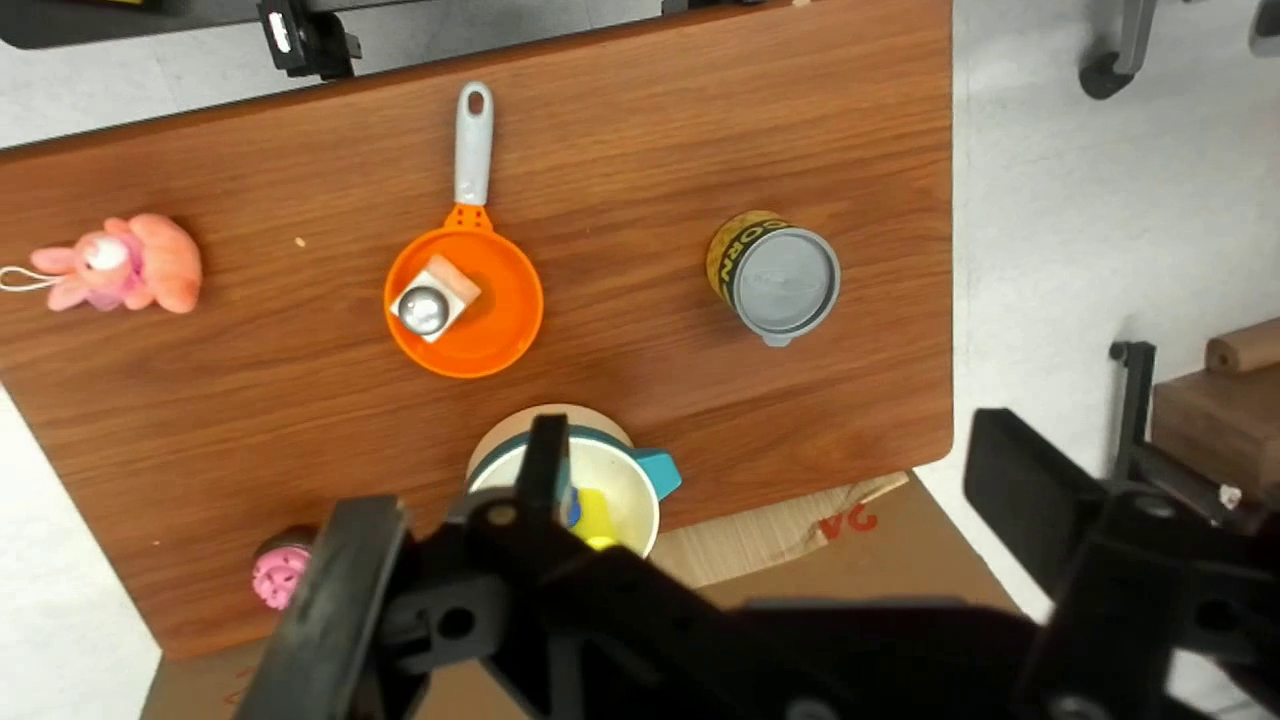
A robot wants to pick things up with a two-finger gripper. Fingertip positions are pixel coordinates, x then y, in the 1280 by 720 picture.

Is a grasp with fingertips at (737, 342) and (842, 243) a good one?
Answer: Yes

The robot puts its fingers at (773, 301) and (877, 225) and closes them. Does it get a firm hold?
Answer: No

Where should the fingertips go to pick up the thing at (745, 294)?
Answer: [[722, 324], [814, 213]]

